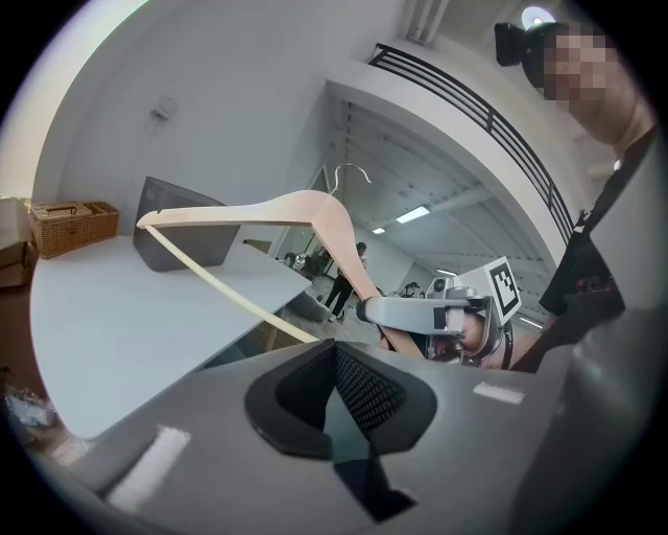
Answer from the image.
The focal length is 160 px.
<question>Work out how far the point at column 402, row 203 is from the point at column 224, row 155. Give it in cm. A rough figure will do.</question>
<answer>330 centimetres</answer>
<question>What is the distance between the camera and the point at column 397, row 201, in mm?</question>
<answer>3159 millimetres</answer>
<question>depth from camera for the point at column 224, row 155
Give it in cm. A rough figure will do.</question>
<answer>68 centimetres</answer>
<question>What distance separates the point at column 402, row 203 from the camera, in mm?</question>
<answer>3124 millimetres</answer>
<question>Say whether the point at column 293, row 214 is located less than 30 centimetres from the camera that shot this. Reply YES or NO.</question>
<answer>YES</answer>
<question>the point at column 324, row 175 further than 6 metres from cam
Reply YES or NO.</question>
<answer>NO</answer>
